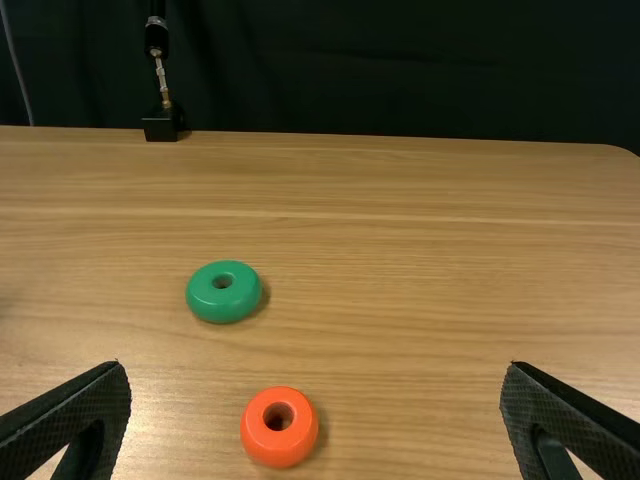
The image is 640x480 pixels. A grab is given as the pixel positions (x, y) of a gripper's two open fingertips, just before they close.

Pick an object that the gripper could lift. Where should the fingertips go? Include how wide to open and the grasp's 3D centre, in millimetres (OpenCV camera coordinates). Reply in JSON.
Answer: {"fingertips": [[173, 307], [274, 288]], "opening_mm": 79, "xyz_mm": [-70, 44, 309]}

